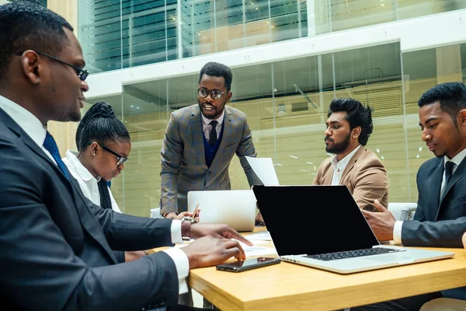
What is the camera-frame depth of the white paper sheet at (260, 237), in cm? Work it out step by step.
Edge pixels: (245, 237), (270, 235)
Real size across the view ≈ 11.4 cm
Size in pixels = sqrt((270 - 245)^2 + (237 - 235)^2) = 25 px
Focal length ≈ 390 px
Depth = focal length * real size / size in pixels = 390 * 11.4 / 25 = 177.8 cm
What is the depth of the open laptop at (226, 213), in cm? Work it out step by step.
Edge pixels: (187, 209), (256, 209)
Real size across the view ≈ 33.4 cm
Size in pixels = 256 - 187 = 69 px
Depth = focal length * real size / size in pixels = 390 * 33.4 / 69 = 188.8 cm
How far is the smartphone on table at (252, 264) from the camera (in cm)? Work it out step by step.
Edge pixels: (217, 270), (279, 259)
Real size across the view ≈ 16.2 cm
Size in pixels = sqrt((279 - 217)^2 + (270 - 259)^2) = 63 px
Depth = focal length * real size / size in pixels = 390 * 16.2 / 63 = 100.3 cm
